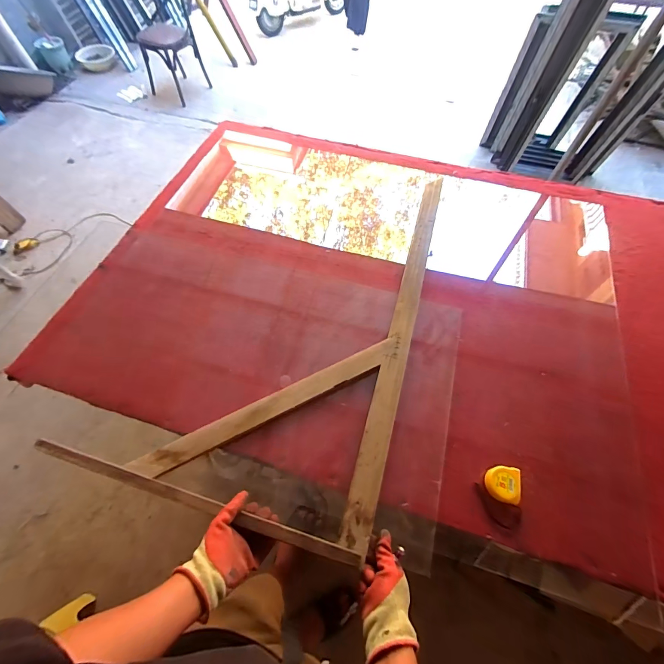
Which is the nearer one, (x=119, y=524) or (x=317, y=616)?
(x=317, y=616)

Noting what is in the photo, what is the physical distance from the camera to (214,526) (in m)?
0.596

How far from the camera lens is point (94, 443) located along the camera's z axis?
1.657 meters

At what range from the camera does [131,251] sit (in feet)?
3.345

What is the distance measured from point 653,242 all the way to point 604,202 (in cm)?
21.5

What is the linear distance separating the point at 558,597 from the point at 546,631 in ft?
0.468

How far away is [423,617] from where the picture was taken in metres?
1.374

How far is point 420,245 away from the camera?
103.1 centimetres

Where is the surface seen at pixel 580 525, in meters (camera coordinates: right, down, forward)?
(0.527, 0.410, 0.692)

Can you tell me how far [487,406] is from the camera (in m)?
0.810

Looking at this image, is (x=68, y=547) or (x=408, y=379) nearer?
(x=408, y=379)

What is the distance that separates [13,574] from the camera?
1.374 meters

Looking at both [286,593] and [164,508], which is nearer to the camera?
[286,593]

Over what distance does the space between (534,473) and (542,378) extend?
25.0 cm

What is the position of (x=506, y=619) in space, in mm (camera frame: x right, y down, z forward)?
(699, 1155, 1309)

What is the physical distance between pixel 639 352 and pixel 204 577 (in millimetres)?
1340

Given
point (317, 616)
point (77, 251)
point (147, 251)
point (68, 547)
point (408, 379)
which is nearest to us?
point (408, 379)

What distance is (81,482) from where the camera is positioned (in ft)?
5.058

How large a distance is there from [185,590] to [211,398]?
405mm

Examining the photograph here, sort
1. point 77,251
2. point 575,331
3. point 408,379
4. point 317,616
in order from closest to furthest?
1. point 408,379
2. point 575,331
3. point 317,616
4. point 77,251

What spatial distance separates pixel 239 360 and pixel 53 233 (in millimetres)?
2162

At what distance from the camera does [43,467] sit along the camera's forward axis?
1.558m

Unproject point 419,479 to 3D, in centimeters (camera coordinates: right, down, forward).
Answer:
(19.5, 32.7, 72.5)
